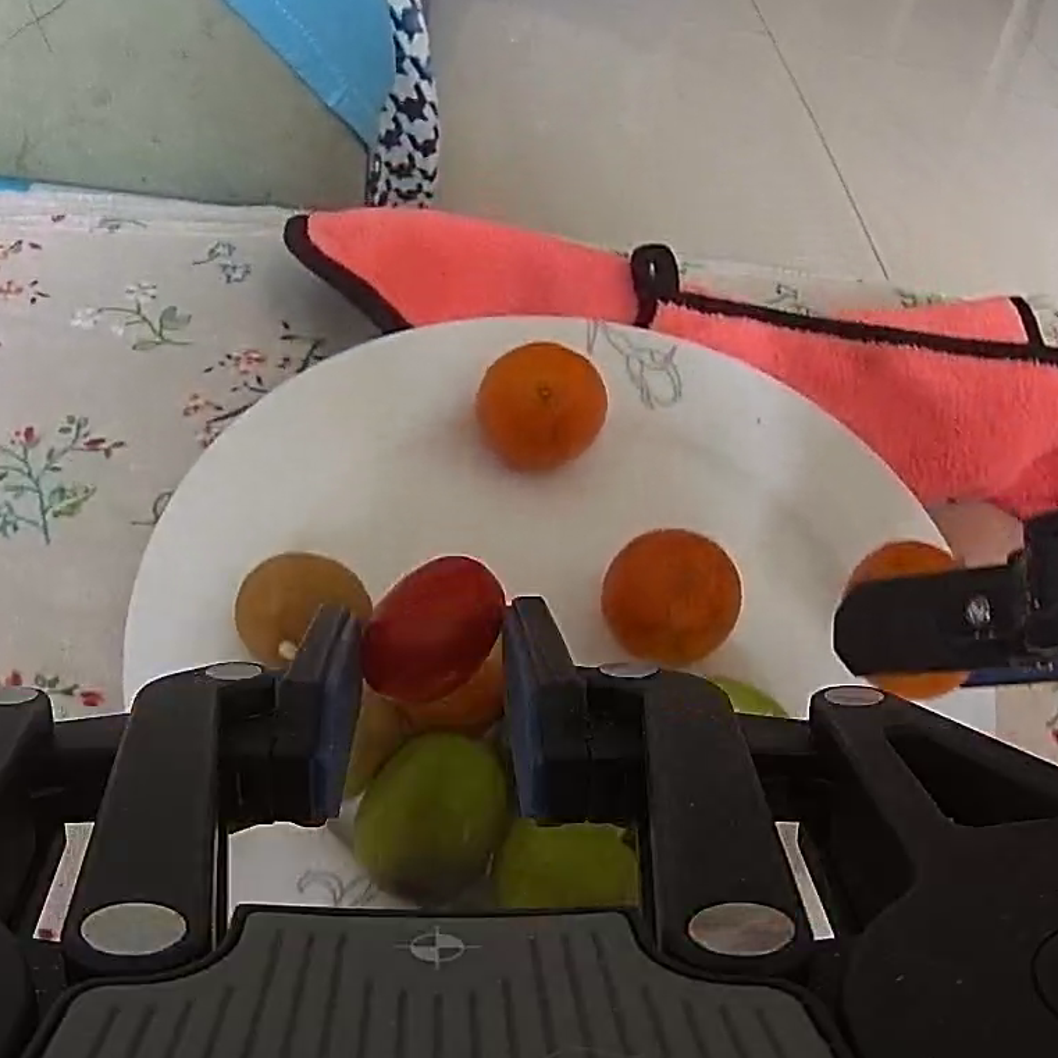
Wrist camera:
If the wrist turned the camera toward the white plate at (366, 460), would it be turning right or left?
left

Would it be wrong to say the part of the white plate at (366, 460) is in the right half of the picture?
yes

